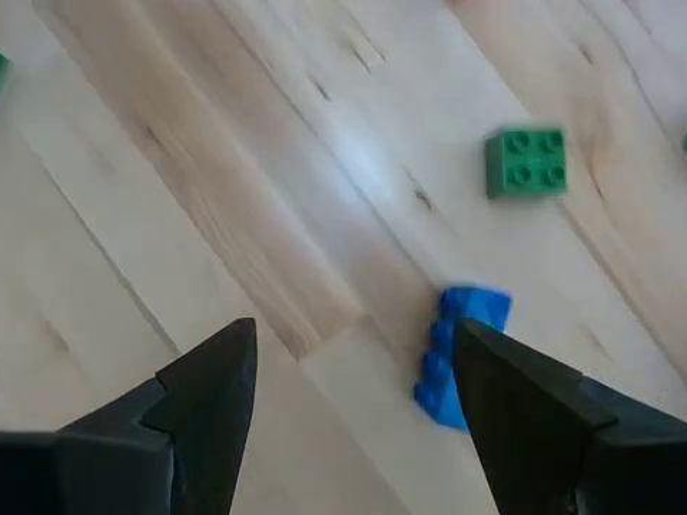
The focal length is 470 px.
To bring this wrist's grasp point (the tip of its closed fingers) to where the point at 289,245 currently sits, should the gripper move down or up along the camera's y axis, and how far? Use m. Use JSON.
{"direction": "up", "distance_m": 0.025}

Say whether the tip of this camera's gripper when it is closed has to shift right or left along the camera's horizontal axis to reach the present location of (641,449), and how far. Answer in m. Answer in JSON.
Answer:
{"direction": "right", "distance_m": 0.031}

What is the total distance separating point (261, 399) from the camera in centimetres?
23.4

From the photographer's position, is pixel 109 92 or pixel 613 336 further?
pixel 613 336

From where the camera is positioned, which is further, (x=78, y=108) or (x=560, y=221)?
(x=560, y=221)

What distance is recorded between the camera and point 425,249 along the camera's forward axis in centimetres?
24.5

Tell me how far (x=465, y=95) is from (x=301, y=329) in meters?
0.150

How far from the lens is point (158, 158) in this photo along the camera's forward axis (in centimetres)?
23.2

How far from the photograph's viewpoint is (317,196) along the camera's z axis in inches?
9.45

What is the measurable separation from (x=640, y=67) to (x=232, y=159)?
0.222 metres

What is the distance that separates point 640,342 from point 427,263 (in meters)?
0.121

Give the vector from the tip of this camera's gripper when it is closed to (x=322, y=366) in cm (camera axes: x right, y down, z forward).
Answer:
(-1.3, 3.7, 12.8)

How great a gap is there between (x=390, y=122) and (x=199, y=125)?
0.099m

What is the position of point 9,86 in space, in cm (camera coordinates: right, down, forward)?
(-17.2, -8.8, 22.5)

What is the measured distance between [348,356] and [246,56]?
164mm

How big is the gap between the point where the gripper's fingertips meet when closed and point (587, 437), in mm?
56

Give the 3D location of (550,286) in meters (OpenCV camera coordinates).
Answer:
(0.107, 0.015, 0.251)

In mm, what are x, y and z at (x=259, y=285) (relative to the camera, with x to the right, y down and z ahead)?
(-43, 14, 235)

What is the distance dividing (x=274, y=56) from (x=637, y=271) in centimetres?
22.2

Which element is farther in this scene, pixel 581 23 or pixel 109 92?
pixel 581 23

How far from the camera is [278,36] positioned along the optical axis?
241mm

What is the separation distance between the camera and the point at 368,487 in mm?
238

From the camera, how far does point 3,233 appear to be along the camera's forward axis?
0.730 ft

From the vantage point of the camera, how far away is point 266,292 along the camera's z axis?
236 millimetres

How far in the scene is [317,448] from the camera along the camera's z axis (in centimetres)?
23.6
